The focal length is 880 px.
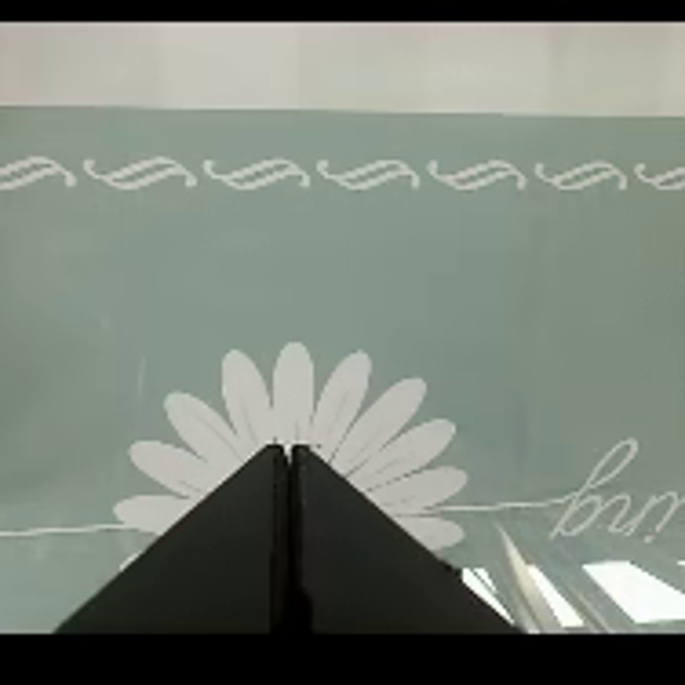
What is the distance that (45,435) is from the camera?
10.62 inches

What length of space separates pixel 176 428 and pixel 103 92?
0.105 metres

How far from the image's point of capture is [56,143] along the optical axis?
248 millimetres

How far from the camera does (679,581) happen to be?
0.335 meters

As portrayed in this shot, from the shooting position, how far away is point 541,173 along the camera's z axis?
281mm

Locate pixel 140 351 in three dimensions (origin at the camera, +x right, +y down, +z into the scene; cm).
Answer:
(-6.3, 0.3, 26.9)

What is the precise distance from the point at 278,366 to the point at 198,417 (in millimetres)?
30

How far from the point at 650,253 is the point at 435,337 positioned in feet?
0.255

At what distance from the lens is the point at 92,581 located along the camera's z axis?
0.937 feet

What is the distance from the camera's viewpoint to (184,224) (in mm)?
262

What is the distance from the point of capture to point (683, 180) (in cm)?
29.2

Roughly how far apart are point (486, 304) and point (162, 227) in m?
0.107

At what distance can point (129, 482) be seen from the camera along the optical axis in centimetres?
27.9

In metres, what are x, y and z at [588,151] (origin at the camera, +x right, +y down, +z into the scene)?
(0.078, -0.061, 0.283)

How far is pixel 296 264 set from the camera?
0.272m

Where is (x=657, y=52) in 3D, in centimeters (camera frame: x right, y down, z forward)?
(9.8, -9.1, 27.9)

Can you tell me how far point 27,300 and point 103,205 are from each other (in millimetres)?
37
